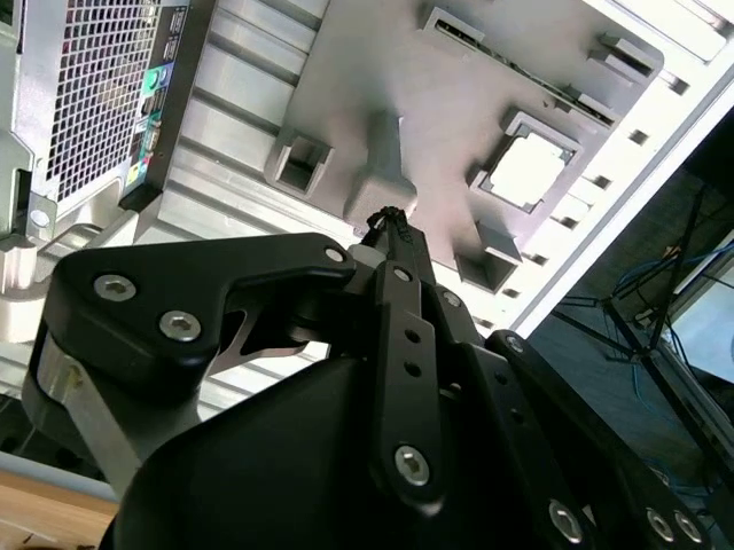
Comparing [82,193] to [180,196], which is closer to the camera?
[82,193]

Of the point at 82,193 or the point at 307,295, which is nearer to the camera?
the point at 307,295

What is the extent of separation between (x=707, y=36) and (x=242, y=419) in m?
0.382

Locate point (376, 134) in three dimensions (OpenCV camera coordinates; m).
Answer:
(0.008, -0.095, 0.314)

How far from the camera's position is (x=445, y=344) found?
0.363 ft

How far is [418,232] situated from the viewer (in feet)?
0.545

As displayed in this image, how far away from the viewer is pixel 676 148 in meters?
0.337

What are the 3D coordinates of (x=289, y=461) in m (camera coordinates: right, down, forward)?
(-0.011, 0.027, 0.065)

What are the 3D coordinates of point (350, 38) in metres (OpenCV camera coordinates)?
(-0.010, -0.157, 0.303)

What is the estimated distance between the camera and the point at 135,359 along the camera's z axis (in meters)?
0.070

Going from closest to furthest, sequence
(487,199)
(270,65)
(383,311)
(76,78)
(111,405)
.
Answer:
(111,405)
(383,311)
(76,78)
(270,65)
(487,199)

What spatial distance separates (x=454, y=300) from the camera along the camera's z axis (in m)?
0.130

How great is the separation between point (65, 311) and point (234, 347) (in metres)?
0.040

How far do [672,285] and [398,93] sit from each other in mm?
1088

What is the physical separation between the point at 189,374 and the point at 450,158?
0.303 metres

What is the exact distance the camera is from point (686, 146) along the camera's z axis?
1.104 ft

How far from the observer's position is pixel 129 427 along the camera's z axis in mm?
69

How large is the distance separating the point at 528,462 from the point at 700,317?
4.934 ft

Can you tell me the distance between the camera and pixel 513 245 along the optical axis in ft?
1.189

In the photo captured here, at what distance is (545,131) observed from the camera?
317mm

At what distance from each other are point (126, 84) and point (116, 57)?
0.024 m

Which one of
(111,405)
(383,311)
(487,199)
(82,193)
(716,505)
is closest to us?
(111,405)

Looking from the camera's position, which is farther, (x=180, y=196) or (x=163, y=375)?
(x=180, y=196)
